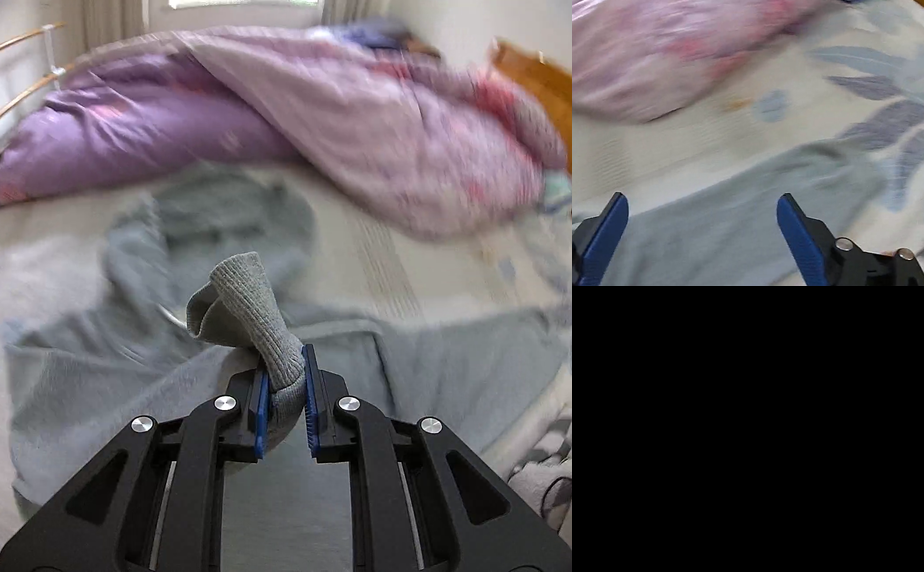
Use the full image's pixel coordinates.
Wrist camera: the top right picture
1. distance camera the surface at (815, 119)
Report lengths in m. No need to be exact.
around 0.40m
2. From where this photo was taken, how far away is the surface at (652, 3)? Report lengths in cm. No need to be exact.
around 39cm
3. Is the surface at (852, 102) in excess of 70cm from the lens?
nope
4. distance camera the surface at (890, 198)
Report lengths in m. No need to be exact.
around 0.33m
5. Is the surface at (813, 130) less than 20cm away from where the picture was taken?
nope
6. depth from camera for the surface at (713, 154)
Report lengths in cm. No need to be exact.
around 37cm
